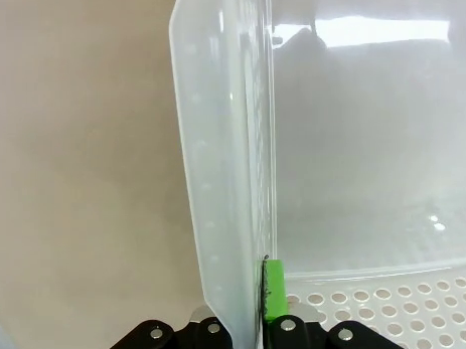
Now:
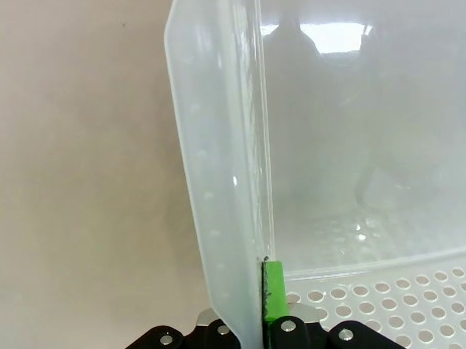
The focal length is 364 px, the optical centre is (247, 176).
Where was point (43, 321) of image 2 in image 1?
hidden
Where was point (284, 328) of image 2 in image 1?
on the gripper
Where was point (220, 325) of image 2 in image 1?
on the gripper
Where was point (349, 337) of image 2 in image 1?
on the gripper
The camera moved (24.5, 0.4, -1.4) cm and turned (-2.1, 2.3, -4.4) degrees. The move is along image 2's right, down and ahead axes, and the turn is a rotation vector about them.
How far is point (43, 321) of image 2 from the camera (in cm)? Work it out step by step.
In image 1: hidden, so can't triangulate
Depth by eye: about 23.8 cm
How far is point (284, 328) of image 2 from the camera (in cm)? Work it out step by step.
In image 1: it moves with the camera, so can't triangulate
Depth by eye: about 9.8 cm
